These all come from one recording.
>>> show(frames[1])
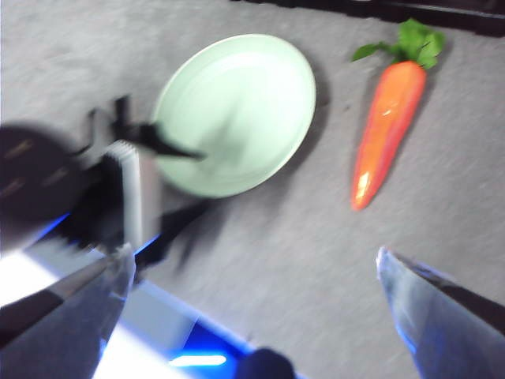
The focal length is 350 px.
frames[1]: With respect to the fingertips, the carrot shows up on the right side of the frame.
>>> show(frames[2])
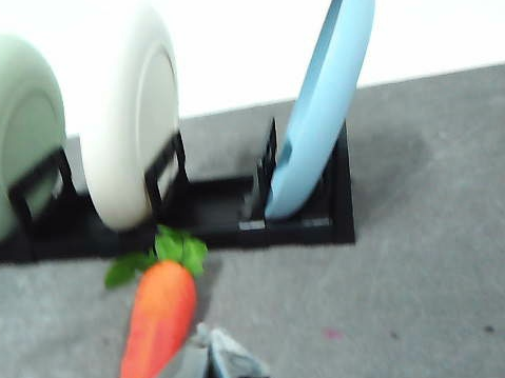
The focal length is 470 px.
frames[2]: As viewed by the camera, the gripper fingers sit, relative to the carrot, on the right.
